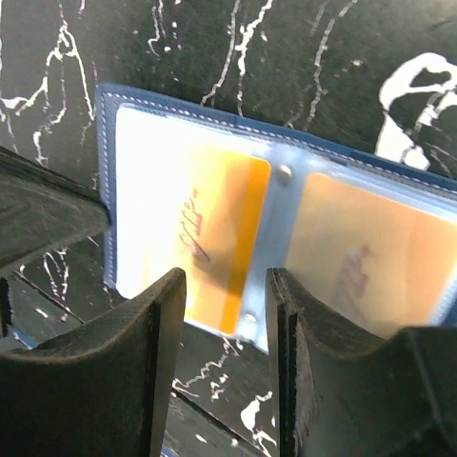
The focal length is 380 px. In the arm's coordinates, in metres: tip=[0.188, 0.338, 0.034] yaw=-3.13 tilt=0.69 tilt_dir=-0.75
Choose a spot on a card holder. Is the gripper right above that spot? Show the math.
Card holder: pixel (227, 197)
Going straight down, the gripper lands at: (235, 265)
Error right in the picture ~ -0.004 m
Error up in the picture ~ 0.029 m
Picture right, in the arm's axes = (cos(yaw), sin(yaw)) = (cos(-3.13), sin(-3.13)) = (-1.000, -0.012)
Picture up, in the arm's axes = (-sin(yaw), cos(yaw)) = (0.012, -1.000)
Move = error right * picture right + error up * picture up = -0.004 * (-1.000, -0.012) + 0.029 * (0.012, -1.000) = (0.004, -0.029) m
Goal = tip + move = (0.188, 0.338) + (0.004, -0.029) = (0.192, 0.309) m
Distance to move = sqrt(0.004**2 + (-0.029)**2) = 0.029 m
Lined up (within 0.02 m)? 0.029 >= 0.02, so no
